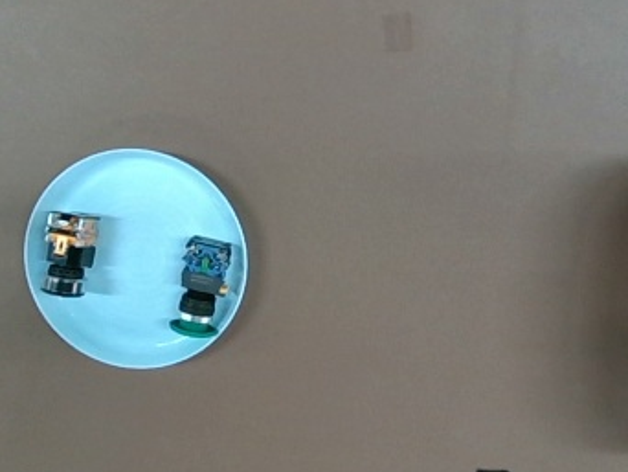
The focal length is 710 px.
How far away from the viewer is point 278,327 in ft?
1.99

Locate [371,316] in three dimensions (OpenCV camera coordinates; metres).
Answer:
(0.049, 0.068, 0.601)

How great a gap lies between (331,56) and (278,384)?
0.916ft

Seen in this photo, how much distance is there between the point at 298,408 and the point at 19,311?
0.26 metres

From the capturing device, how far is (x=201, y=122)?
0.58 m

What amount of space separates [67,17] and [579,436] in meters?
0.55

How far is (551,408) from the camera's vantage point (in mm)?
609

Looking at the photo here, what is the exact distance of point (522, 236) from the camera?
584mm

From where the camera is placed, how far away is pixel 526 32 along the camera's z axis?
1.821ft

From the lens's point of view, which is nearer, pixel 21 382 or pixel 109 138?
pixel 109 138

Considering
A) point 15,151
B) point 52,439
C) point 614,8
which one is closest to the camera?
point 614,8

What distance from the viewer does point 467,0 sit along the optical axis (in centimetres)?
55.2

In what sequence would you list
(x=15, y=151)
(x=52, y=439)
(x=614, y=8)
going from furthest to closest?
(x=52, y=439), (x=15, y=151), (x=614, y=8)

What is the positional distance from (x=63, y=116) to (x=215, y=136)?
0.416 feet

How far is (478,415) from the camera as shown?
0.61 meters

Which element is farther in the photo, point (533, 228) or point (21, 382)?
point (21, 382)

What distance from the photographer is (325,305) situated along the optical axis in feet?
1.97

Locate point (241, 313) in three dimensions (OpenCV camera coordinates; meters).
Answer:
(-0.061, 0.065, 0.605)

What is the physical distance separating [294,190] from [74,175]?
0.18 metres

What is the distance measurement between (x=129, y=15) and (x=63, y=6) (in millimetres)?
54

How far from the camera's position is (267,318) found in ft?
1.99

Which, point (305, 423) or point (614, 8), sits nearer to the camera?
point (614, 8)

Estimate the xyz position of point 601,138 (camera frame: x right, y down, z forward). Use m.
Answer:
(0.231, -0.078, 0.568)
